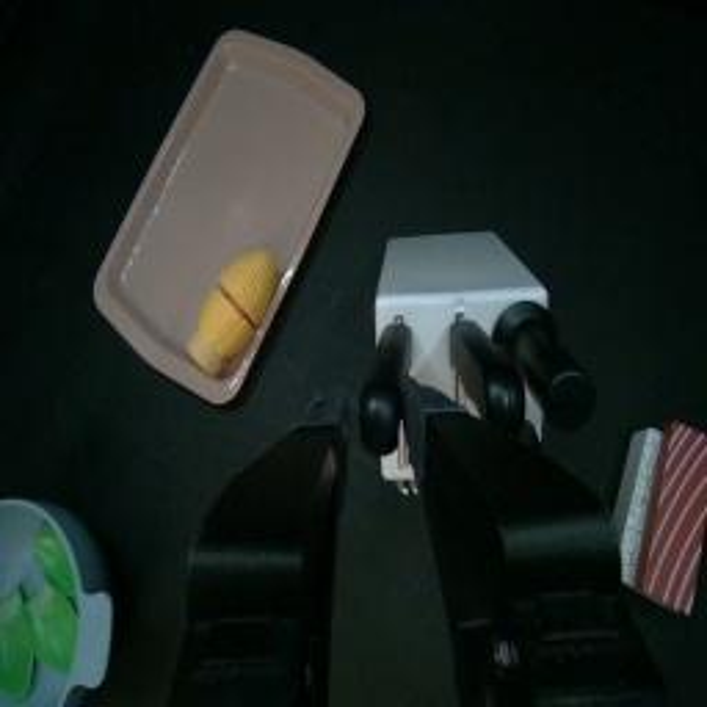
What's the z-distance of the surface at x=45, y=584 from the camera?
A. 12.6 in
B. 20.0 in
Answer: A.
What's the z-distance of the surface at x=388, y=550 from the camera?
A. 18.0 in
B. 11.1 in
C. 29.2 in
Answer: B.
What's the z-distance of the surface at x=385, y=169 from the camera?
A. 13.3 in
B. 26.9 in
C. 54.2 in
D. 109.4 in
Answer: A.
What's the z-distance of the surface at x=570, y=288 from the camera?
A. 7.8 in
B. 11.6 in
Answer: B.
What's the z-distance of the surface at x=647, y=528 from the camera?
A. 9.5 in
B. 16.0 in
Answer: A.
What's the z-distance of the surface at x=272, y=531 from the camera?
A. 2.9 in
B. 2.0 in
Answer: A.
